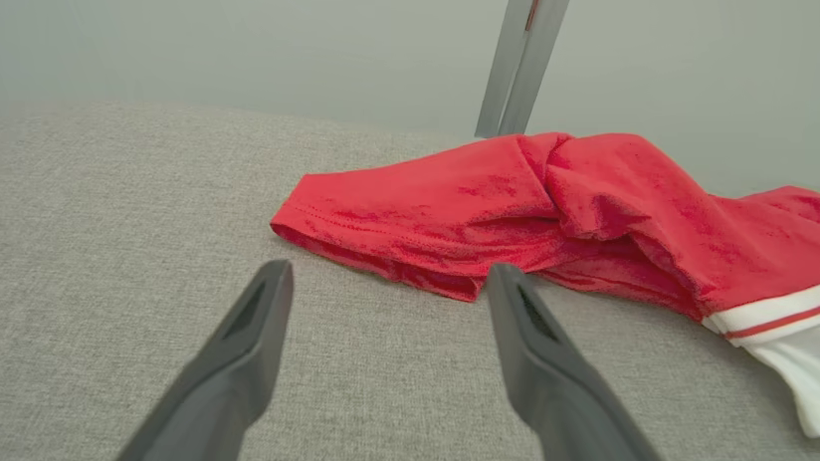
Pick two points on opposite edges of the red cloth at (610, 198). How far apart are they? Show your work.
Physical span ≈ 8.7 cm
Edges: (603, 292), (616, 134)
Apparent span = sqrt((616 - 603)^2 + (292 - 134)^2) = 159 px
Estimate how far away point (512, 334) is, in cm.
9.0
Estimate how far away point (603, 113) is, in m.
0.715
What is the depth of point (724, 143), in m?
0.738
